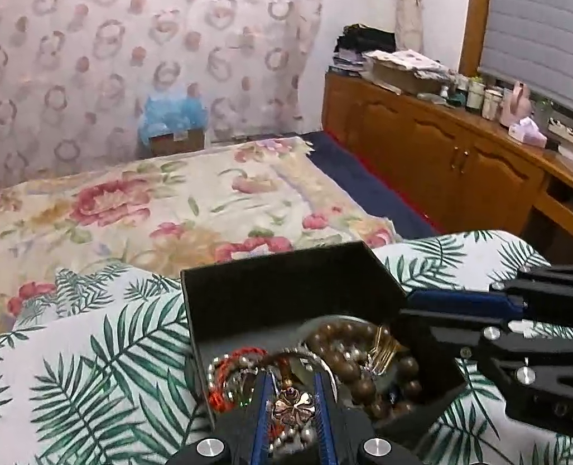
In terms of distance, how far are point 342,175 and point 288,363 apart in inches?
40.92

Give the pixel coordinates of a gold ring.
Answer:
(381, 348)

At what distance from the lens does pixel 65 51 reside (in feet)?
4.40

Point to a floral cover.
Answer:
(159, 219)

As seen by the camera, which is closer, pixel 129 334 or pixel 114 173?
pixel 129 334

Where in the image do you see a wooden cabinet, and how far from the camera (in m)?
(449, 160), 1.392 m

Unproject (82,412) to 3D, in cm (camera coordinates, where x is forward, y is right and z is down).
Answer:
(16.8, -13.3, 10.8)

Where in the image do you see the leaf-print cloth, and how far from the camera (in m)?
(71, 397), 0.176 m

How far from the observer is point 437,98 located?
149.6 centimetres

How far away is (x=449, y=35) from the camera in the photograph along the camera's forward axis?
1608mm

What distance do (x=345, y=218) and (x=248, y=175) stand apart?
1.277 ft

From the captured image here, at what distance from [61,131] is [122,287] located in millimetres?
1542

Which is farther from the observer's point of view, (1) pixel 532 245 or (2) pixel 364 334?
(1) pixel 532 245

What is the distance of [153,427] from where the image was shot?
0.17 metres

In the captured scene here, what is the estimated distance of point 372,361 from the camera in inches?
7.55

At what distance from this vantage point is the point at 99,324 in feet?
0.74

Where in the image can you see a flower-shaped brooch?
[290, 409]

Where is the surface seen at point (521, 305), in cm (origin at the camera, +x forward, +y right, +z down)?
(13.3, 11.2, 2.9)

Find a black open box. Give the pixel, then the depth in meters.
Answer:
(294,275), 0.229 meters

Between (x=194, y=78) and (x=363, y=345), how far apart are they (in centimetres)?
194.4

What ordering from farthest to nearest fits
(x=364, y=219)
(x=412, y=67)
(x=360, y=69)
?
(x=360, y=69) > (x=412, y=67) > (x=364, y=219)

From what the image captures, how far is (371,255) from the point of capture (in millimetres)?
228

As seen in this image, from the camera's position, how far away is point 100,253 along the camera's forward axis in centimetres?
75.0
